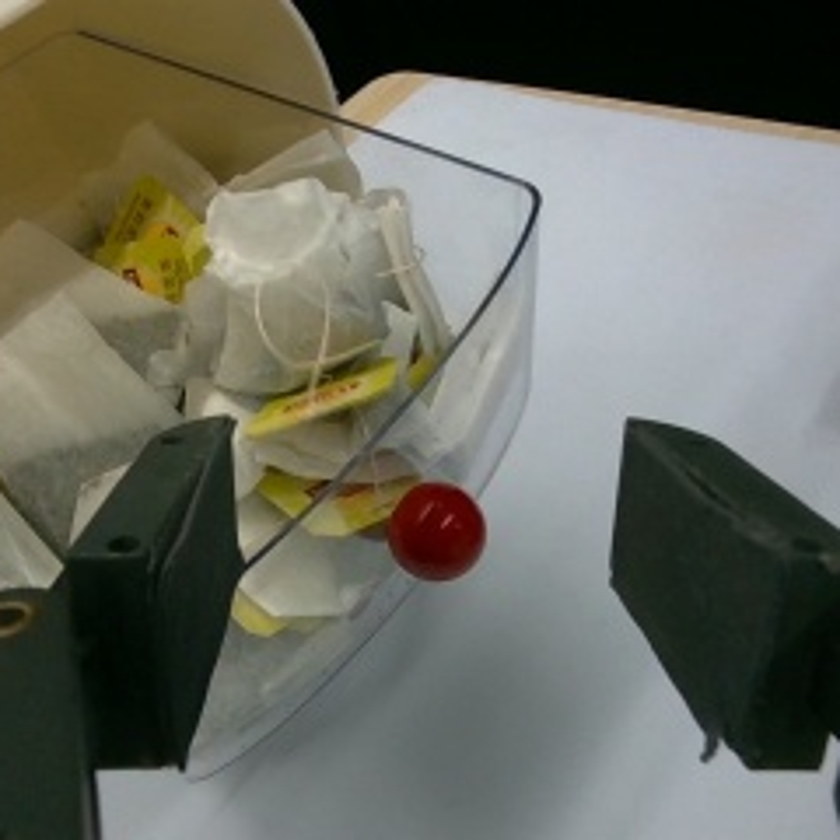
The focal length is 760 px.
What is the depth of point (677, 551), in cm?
8.7
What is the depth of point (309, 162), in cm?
18.2
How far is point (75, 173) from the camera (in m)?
0.213
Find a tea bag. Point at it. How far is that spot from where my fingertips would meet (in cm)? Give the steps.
Where the fingertips would meet: at (432, 470), depth ≈ 11.4 cm
Tea bag: at (54, 411), depth ≈ 16.6 cm
Forward = object depth - fingertip depth = 16.6 - 11.4 = 5.2 cm
Right of the fingertips ≈ -7.8 cm
Down from the fingertips ≈ -1.0 cm
Total distance = √(forward² + right² + down²) = √(5.2² + (-7.8)² + (-1.0)²) = 9.4 cm
